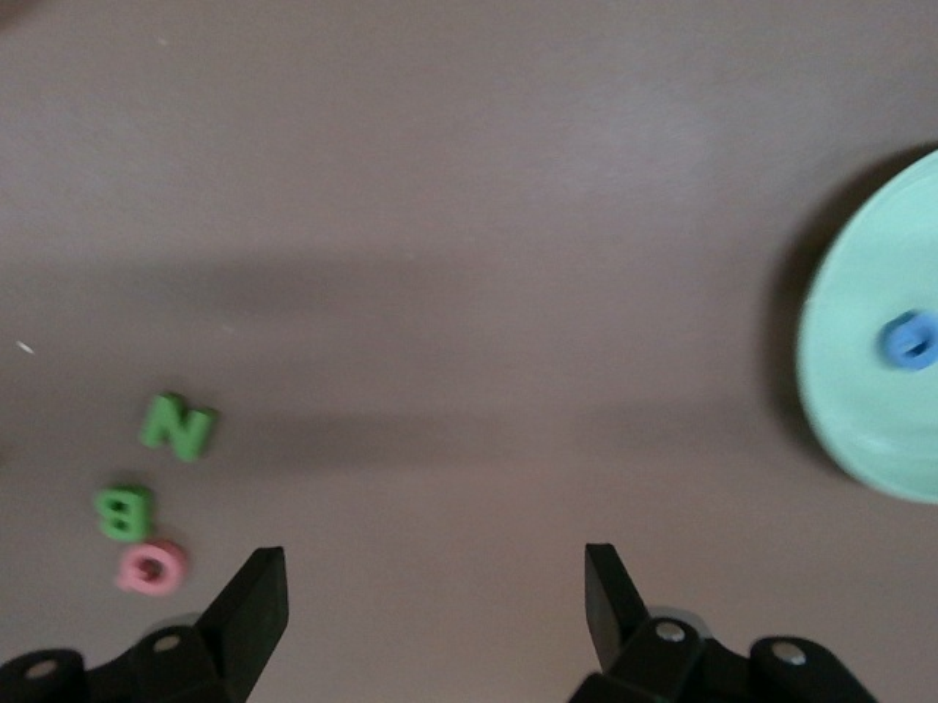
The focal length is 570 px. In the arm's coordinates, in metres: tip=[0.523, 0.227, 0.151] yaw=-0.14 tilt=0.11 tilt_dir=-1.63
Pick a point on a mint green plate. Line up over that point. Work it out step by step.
Mint green plate: pixel (871, 409)
Where the gripper would land: (447, 397)
Gap right in the picture ~ 0.237 m
Gap up in the picture ~ -0.008 m
Picture right, in the arm's axes = (cos(yaw), sin(yaw)) = (cos(-0.14), sin(-0.14)) = (0.990, -0.140)
Picture up, in the arm's axes = (-sin(yaw), cos(yaw)) = (0.140, 0.990)
Move = gap right * picture right + gap up * picture up = 0.237 * (0.990, -0.140) + (-0.008) * (0.140, 0.990) = (0.234, -0.041) m
New position = tip + move = (0.523, 0.227) + (0.234, -0.041) = (0.757, 0.186) m
Length of the move = sqrt(0.234**2 + (-0.041)**2) = 0.238 m
Lined up to begin with (within 0.02 m)? 0.238 >= 0.02, so no
